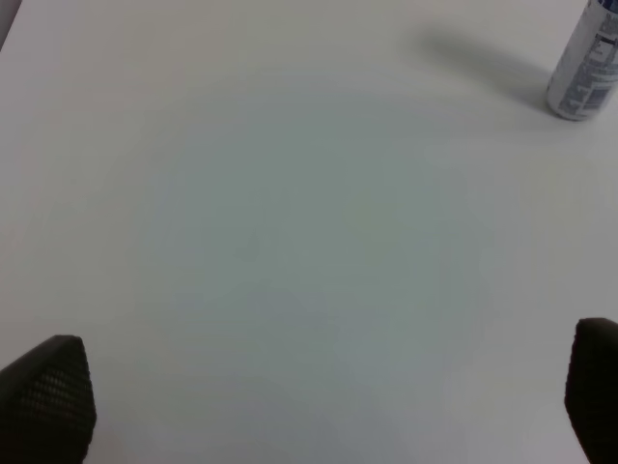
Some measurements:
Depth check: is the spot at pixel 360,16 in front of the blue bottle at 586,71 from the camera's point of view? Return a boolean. false
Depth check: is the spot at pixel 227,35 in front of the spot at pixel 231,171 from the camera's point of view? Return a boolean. false
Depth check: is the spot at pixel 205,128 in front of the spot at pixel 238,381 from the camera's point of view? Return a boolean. false
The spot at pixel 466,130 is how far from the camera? approx. 47.4 cm
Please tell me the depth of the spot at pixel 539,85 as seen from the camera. approx. 50.5 cm
